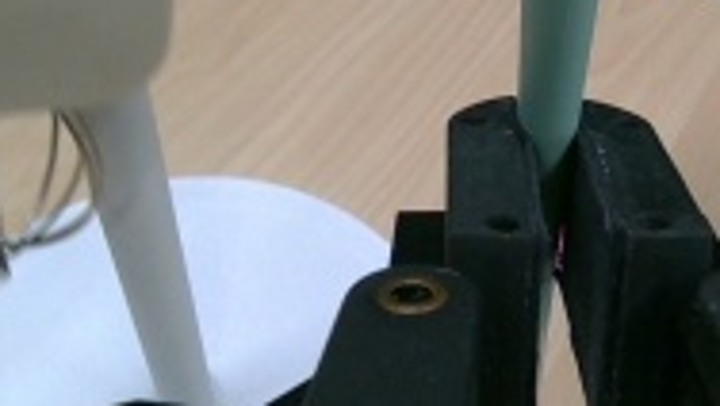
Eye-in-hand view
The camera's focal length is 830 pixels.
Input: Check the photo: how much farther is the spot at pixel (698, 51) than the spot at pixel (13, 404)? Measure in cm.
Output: 14.7 centimetres
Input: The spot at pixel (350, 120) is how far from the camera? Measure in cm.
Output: 42.8 centimetres
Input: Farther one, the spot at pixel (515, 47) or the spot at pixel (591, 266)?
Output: the spot at pixel (515, 47)
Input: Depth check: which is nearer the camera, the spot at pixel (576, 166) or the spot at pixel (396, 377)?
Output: the spot at pixel (396, 377)
